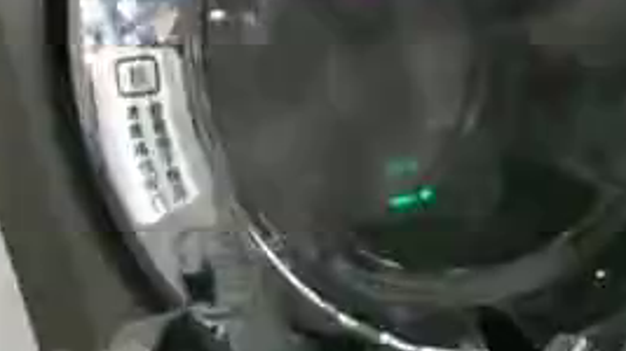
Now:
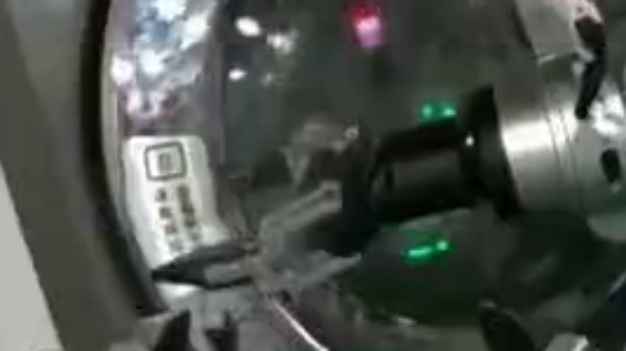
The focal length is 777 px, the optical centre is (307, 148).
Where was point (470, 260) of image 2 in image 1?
[454, 209]
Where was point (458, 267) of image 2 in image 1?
[442, 215]
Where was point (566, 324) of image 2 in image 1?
[552, 278]
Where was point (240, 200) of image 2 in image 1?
[216, 128]
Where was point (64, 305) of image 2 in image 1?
[20, 238]
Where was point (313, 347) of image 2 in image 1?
[290, 289]
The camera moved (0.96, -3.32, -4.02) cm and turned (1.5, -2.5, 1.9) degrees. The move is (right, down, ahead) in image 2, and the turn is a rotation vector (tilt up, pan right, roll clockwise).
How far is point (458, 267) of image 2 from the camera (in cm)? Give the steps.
Match in image 1: (442, 215)
Lens distortion: small
Without the rotation = (442, 215) rotated by (-1.5, 2.5, -1.9) degrees = (480, 231)
Disparity in y = 231 - 267 = -36 px
Pixels from centre = 231 - 148 = 83 px
Depth = (focal length · move down - pixels from centre · move ahead) / disparity = (777 · (-3.32) - 83 · (-4.02)) / (-36) = (-2579.64 - (-333.66)) / (-36) = -2245.98 / (-36) = 62.4 cm
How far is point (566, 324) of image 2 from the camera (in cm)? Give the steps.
Match in image 1: (552, 278)
Lens distortion: small
Without the rotation = (552, 278) rotated by (-1.5, 2.5, -1.9) degrees = (596, 292)
Disparity in y = 292 - 324 = -32 px
Pixels from centre = 292 - 148 = 144 px
Depth = (focal length · move down - pixels from centre · move ahead) / disparity = (777 · (-3.32) - 144 · (-4.02)) / (-32) = (-2579.64 - (-578.88)) / (-32) = -2000.76 / (-32) = 62.5 cm
